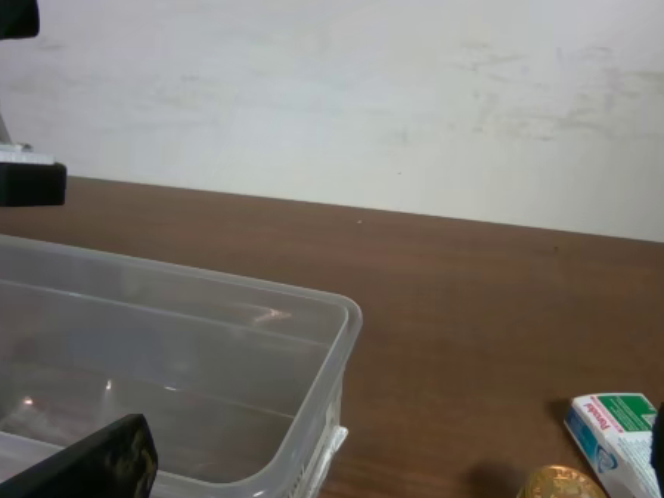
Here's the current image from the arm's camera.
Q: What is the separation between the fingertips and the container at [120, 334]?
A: 11.3in.
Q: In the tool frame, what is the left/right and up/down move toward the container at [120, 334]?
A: Left by 7.0in and down by 4.1in.
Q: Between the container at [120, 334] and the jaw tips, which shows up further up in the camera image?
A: The container at [120, 334].
